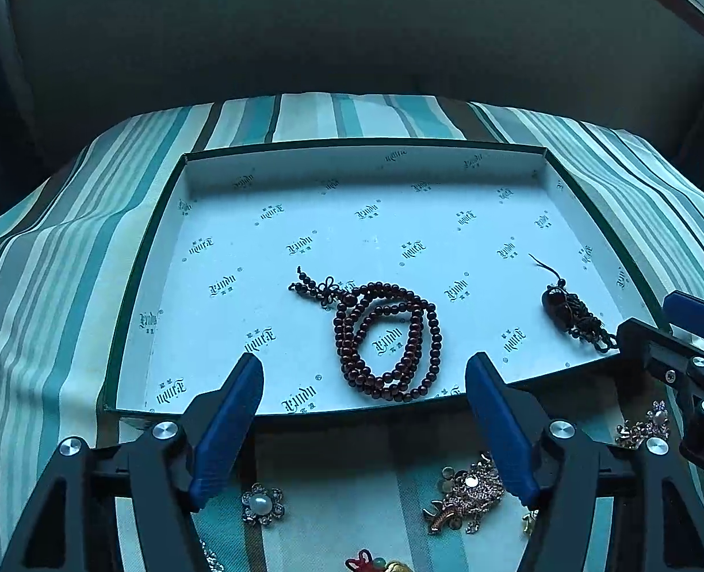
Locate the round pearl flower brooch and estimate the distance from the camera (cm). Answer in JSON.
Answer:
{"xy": [262, 505], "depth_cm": 13.5}

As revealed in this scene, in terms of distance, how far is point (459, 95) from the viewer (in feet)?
2.160

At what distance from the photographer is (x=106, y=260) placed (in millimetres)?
225

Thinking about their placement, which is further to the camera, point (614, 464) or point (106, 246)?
point (106, 246)

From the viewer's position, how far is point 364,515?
14.0 centimetres

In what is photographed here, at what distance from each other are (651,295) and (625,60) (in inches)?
33.32

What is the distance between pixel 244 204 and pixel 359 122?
17.1cm

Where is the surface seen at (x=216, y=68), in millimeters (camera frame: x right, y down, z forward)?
(-266, -414, 551)

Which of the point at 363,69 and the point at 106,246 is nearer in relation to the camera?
the point at 106,246

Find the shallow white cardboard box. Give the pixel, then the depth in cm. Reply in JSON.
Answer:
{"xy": [226, 243], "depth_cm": 23.7}

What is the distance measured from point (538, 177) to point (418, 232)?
6.09 inches

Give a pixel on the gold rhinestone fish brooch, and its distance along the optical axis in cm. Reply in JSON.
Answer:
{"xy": [466, 494], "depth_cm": 14.1}

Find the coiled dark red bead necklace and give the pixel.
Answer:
(387, 339)

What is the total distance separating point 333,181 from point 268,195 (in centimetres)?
5.5

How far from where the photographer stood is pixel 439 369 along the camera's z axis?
0.185m

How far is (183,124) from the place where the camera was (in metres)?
0.387

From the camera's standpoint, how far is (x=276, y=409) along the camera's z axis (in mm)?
169

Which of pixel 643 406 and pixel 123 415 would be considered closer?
pixel 123 415

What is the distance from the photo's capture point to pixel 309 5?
0.482m

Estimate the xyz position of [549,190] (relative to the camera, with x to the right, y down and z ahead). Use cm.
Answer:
(18.5, -8.8, 28.5)

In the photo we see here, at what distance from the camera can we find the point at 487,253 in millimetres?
240
